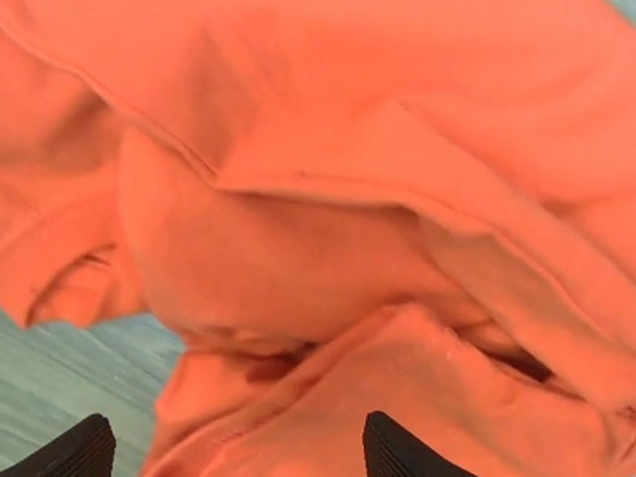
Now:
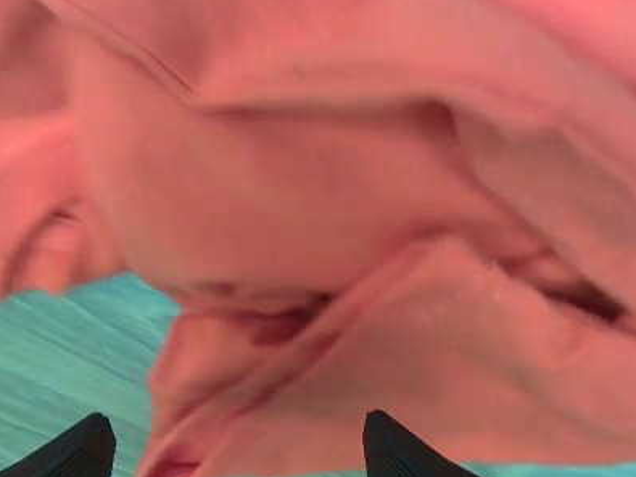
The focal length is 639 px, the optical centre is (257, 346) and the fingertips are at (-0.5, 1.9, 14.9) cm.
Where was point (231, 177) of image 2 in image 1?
[241, 244]
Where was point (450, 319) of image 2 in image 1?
[411, 370]
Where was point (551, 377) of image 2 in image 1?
[491, 423]
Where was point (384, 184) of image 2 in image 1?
[362, 259]
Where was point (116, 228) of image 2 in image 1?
[142, 277]
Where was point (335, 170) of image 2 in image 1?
[325, 245]
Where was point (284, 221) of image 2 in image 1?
[281, 282]
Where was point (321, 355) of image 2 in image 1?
[304, 393]
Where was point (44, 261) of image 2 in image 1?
[70, 297]
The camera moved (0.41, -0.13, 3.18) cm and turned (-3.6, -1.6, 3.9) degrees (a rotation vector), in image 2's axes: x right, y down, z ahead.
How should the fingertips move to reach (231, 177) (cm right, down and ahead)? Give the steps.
Match in image 1: (241, 244)
Lens distortion: small
Without the rotation = (241, 244) rotated by (3.6, 1.6, -3.9) degrees = (250, 203)
Shift in y = 203 - 177 = 26 px
Pixels from centre = 203 - 346 = -143 px
Depth = (focal length × move down - pixels from centre × move ahead) / shift = (639 × (-0.13) - (-143) × 3.18) / 26 = (-83.07 - (-454.74)) / 26 = 371.67 / 26 = 14.3 cm
Right of the camera = (x - centre x) × depth / focal length = (231 - 257) × 14.3 / 639 = -0.6 cm
Down from the camera = (y - centre y) × depth / focal length = (177 - 346) × 14.3 / 639 = -3.8 cm
Offset = (right, down, depth) - fingertips = (-0.6, -3.8, 14.3) - (-0.5, 1.9, 14.9) = (-0.1, -5.7, -0.6) cm
Is that point where the fingertips would close? no
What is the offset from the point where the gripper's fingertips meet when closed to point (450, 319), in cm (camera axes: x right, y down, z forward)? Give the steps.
Match in image 1: (411, 370)
Lens distortion: small
Without the rotation = (411, 370) rotated by (3.6, 1.6, -3.9) degrees = (430, 319)
Shift in x = 430 - 450 = -20 px
Pixels from centre = 430 - 257 = 173 px
Depth = (focal length × move right - pixels from centre × move ahead) / shift = (639 × 0.41 - 173 × 3.18) / (-20) = (261.99 - 550.14) / (-20) = -288.15 / (-20) = 14.4 cm
Right of the camera = (x - centre x) × depth / focal length = (450 - 257) × 14.4 / 639 = 4.3 cm
Down from the camera = (y - centre y) × depth / focal length = (319 - 346) × 14.4 / 639 = -0.6 cm
Offset = (right, down, depth) - fingertips = (4.3, -0.6, 14.4) - (-0.5, 1.9, 14.9) = (4.8, -2.5, -0.5) cm
Is that point where the fingertips would close? no
